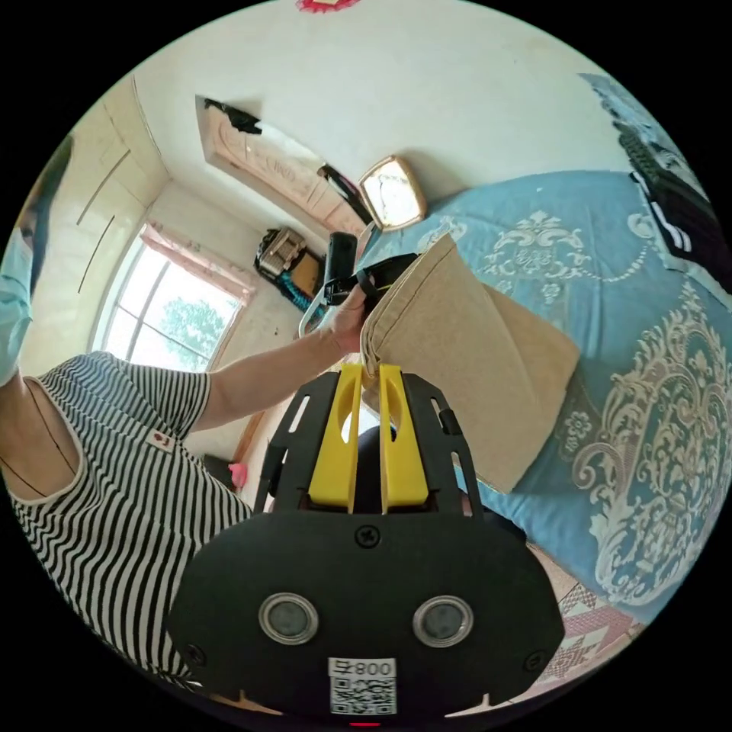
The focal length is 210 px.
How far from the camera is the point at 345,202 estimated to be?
149.2 centimetres

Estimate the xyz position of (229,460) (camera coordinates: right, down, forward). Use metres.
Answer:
(-2.713, 1.708, 3.405)

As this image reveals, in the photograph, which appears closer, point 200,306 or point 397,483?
point 397,483

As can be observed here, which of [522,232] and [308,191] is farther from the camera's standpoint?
[308,191]

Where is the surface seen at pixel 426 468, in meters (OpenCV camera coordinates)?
(0.019, 0.033, 0.067)

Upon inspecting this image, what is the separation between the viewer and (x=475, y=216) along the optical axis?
0.65 meters

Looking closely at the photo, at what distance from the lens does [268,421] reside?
3138mm

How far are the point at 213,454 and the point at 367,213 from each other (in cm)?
445.4

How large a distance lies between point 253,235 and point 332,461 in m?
3.89

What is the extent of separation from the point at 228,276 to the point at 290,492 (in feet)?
12.30

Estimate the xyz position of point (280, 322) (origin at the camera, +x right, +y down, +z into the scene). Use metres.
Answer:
(-1.523, -0.847, 3.401)

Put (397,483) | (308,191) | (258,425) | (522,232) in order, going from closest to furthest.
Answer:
(397,483), (522,232), (308,191), (258,425)

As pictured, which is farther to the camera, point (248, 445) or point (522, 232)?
point (248, 445)

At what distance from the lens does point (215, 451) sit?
10.702 ft

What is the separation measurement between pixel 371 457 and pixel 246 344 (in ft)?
11.50

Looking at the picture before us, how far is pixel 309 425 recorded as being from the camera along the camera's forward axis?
80mm

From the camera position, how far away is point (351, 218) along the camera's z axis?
1.68 m

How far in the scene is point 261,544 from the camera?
3.9 centimetres

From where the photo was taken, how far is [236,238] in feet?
8.50

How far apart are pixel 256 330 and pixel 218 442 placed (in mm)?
2190

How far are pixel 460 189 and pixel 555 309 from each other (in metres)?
0.91

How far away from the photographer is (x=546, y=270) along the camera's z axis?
37.7cm

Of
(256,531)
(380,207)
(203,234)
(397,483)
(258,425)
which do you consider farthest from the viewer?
(258,425)
